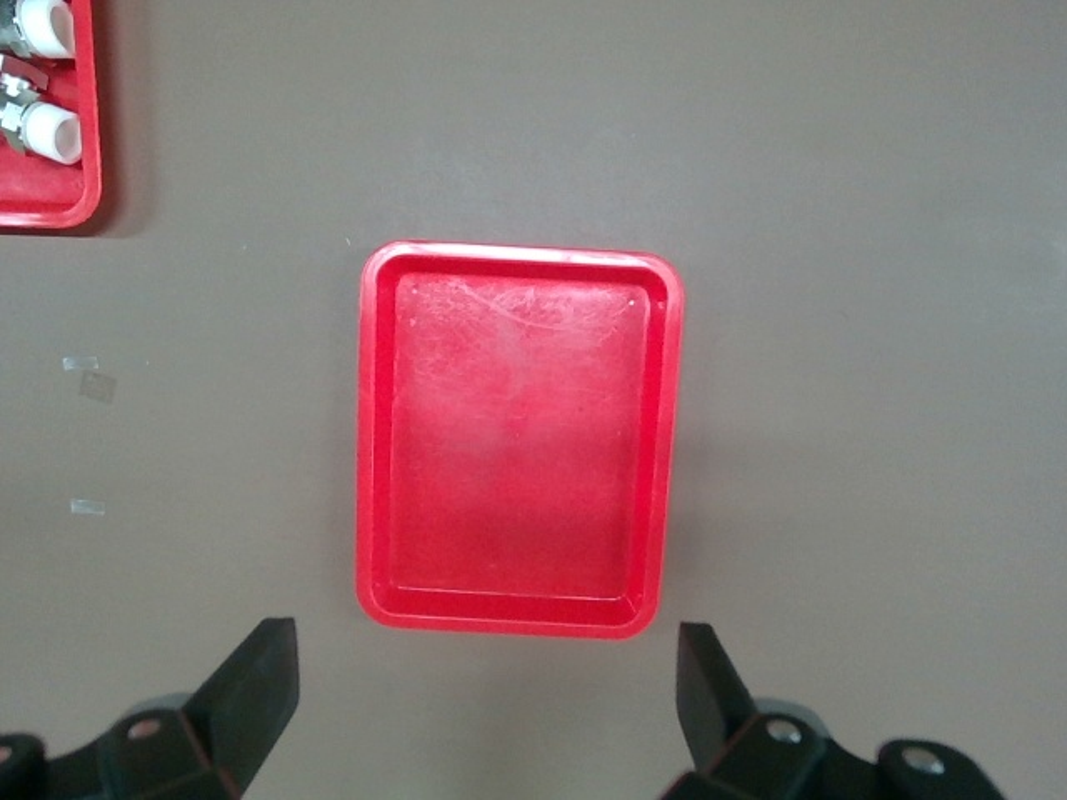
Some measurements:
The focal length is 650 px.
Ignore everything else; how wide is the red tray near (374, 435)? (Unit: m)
0.267 metres.
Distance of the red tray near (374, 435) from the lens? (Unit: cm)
54.5 centimetres.
